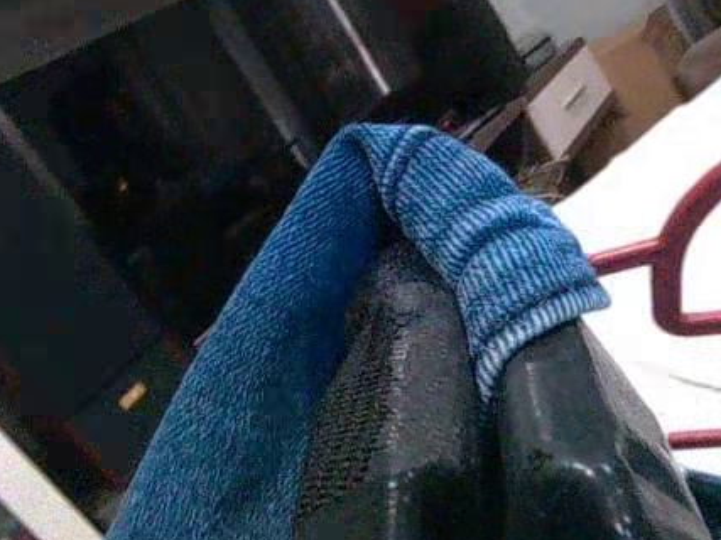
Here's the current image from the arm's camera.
1. What's the z-distance of pixel (299,427) from the camera?
Estimated at 9.5 centimeters.
2. Camera distance of pixel (326,483)?
Pixel (326,483) sits about 6.2 centimeters away.
3. Tell me which of pixel (343,329) and pixel (4,461) sits nearer to the lens.
It's pixel (343,329).
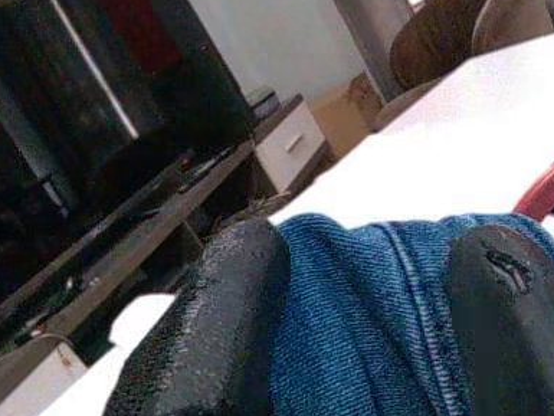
4. What's the z-distance of pixel (232,231) from the camera?
Estimated at 10.1 centimeters.
5. Camera distance of pixel (451,255)?
Pixel (451,255) sits about 10.4 centimeters away.
6. Tell me which of pixel (219,298) and pixel (533,238) sits nearer to the lens.
It's pixel (219,298).
